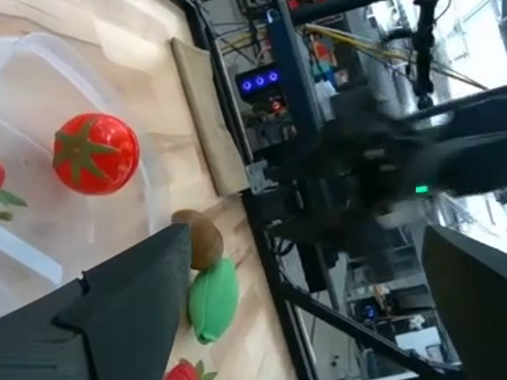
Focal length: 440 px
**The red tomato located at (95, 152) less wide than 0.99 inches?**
no

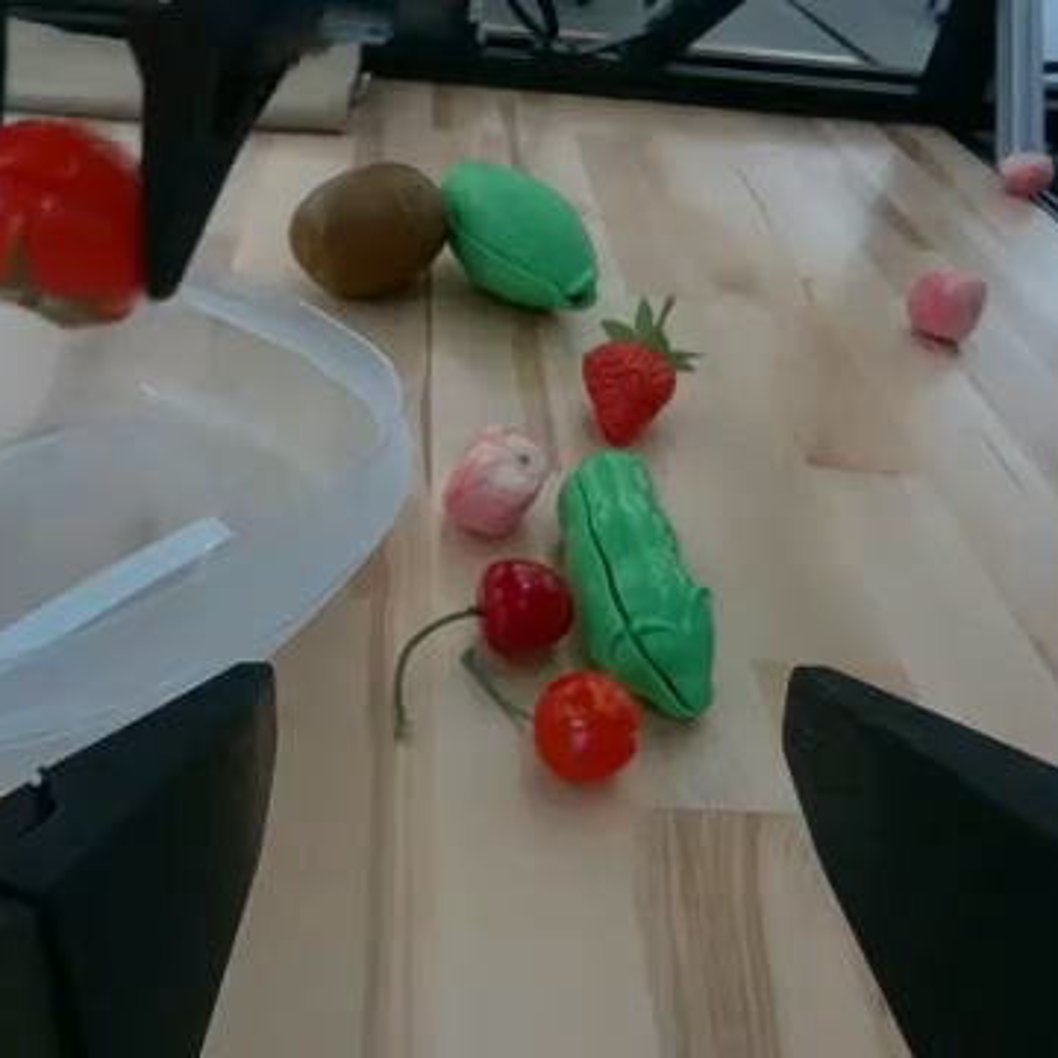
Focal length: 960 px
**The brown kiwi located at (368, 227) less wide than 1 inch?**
no

